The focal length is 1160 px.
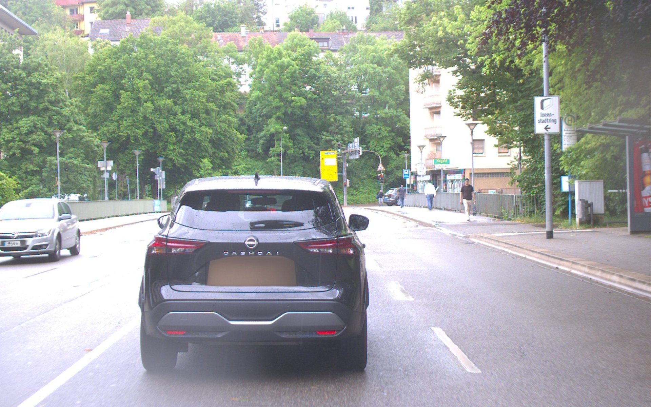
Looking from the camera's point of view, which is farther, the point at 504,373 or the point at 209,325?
the point at 504,373

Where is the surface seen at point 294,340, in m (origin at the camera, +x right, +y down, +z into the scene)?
(-0.21, 1.02, 8.47)

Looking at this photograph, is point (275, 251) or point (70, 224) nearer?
point (275, 251)

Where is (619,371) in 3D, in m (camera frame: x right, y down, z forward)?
(2.46, 1.42, 9.67)

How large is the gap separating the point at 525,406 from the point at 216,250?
2.43 meters

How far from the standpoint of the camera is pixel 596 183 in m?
33.2

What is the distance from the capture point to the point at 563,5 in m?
20.4

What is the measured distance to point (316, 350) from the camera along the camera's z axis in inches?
334

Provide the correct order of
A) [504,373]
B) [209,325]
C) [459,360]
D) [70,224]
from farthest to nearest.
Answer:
1. [70,224]
2. [459,360]
3. [504,373]
4. [209,325]

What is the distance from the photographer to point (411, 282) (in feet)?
60.0

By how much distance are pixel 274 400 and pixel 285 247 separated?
3.61 feet

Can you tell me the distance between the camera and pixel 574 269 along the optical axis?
21031 mm

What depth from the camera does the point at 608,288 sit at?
17104mm

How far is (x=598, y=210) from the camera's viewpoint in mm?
32959

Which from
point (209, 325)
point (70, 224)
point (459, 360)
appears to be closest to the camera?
point (209, 325)

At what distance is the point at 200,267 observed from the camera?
8441mm

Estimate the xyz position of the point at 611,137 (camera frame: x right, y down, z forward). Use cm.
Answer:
(811, -172, 3265)

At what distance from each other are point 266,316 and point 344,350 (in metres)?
0.79

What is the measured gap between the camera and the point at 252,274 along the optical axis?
8.48m

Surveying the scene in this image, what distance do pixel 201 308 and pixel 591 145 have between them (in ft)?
90.7

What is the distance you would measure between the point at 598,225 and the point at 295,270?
2553 centimetres

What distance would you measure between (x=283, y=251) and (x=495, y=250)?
1914 centimetres

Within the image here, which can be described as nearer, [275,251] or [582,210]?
[275,251]
